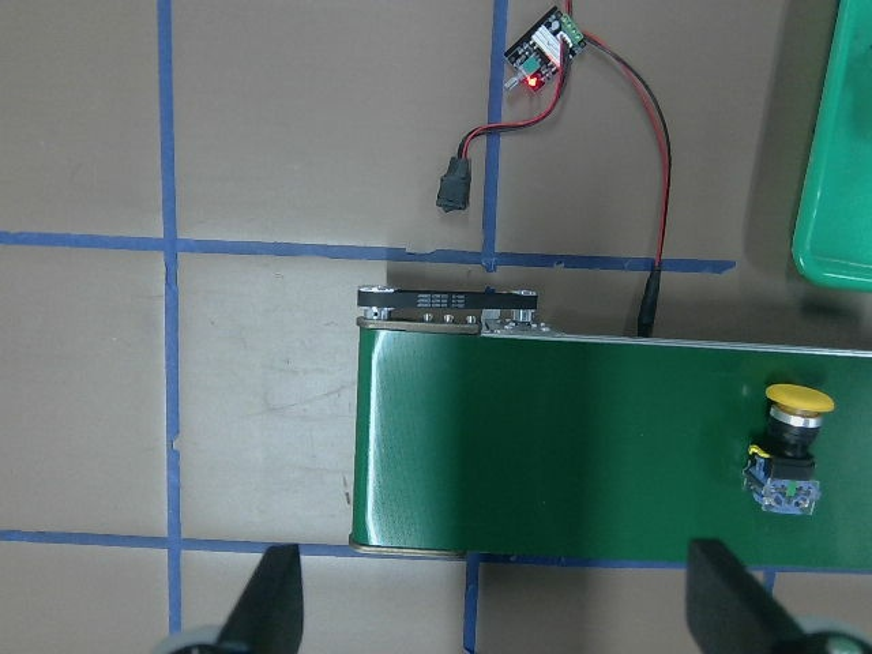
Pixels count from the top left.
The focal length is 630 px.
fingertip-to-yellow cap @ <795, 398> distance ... 12.7 in
